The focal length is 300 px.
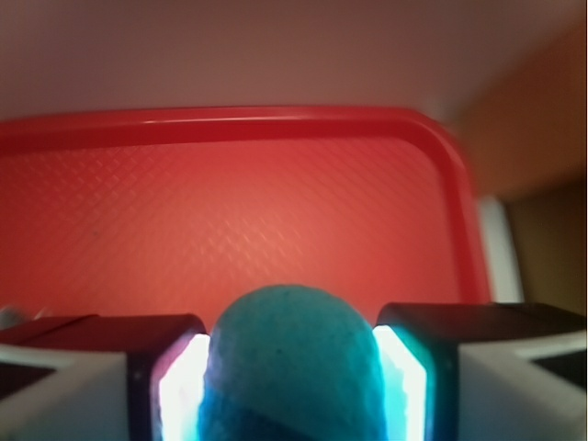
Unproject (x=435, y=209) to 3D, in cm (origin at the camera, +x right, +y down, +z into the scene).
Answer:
(13.3, -1.4, 25.5)

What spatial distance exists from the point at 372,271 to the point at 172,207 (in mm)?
162

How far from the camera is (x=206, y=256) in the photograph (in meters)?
0.222

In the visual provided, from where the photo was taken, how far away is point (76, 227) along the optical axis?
0.695ft

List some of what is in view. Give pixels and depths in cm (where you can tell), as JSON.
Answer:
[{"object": "blue ball", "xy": [292, 359]}, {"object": "orange tray", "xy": [230, 220], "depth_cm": 22.9}]

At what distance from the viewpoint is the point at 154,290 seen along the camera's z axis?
0.213 m

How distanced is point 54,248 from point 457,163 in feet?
1.050

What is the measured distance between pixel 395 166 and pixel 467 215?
0.230ft

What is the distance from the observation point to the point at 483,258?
0.236 meters

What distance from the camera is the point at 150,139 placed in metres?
0.229

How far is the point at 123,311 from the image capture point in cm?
20.7

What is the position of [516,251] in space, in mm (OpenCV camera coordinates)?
(213, 24, 258)

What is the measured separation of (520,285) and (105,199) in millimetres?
354

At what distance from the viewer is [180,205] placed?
226 millimetres

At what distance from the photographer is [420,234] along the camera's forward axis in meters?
0.250
